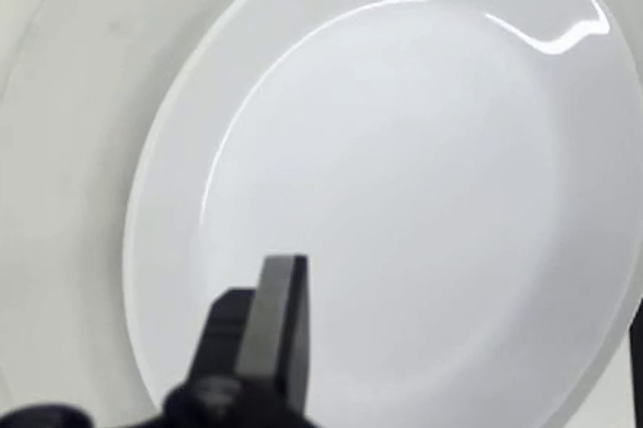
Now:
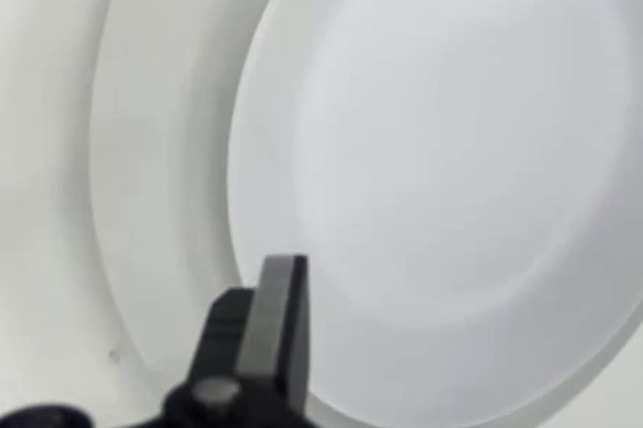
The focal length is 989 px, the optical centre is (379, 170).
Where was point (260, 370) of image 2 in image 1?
on the gripper
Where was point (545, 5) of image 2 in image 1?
[465, 94]
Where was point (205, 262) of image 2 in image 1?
[106, 350]
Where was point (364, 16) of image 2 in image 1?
[273, 110]
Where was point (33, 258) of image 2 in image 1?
out of view
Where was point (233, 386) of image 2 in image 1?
on the gripper
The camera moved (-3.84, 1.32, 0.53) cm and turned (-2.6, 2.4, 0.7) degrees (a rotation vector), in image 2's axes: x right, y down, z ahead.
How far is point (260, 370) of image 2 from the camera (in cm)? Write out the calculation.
In image 1: it moves with the camera, so can't triangulate
Estimated depth ≈ 12.2 cm
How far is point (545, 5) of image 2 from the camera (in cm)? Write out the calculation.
In image 1: (465, 94)
Lens distortion: small
Without the rotation = (465, 94) rotated by (2.6, -2.4, -0.7) degrees = (422, 48)
Shift in x = 422 - 545 = -123 px
Pixels from centre = 422 - 379 = 43 px
Depth = (focal length * move right - pixels from centre * move ahead) / shift = (989 * (-3.84) - 43 * 0.53) / (-123) = (-3797.76 - 22.79) / (-123) = -3820.55 / (-123) = 31.1 cm
